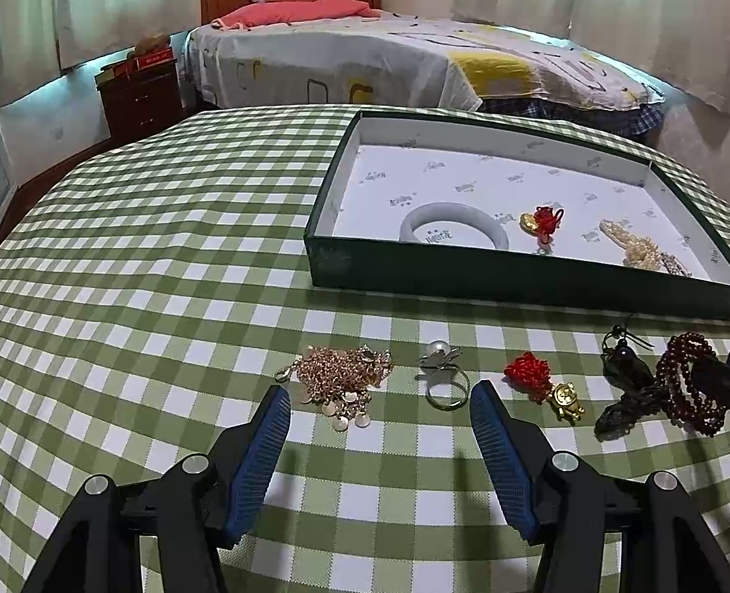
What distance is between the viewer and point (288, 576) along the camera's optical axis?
10.0cm

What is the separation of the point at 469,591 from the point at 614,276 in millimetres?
170

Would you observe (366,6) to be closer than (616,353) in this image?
No

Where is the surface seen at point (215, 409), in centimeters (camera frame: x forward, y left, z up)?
(14.8, 6.7, -5.0)

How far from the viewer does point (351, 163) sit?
29.7 cm

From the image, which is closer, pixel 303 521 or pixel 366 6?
pixel 303 521

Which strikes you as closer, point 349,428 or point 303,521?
point 303,521

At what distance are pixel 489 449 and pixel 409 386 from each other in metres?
0.066

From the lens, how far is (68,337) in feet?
0.562

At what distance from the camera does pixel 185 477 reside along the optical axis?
0.068m

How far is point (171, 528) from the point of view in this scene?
5.3 cm

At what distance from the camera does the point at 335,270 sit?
0.188 metres

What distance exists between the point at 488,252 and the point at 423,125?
0.688ft

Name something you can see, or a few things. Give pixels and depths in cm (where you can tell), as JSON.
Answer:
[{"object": "silver ring", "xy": [445, 396]}, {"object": "green-and-white checked cloth", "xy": [109, 271], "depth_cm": 21.3}]

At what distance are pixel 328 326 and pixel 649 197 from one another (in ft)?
1.217

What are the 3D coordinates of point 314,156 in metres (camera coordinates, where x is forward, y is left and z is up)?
(0.323, 0.048, 0.131)

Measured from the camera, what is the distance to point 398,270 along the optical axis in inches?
7.23

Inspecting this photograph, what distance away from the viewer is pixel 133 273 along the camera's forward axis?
211mm
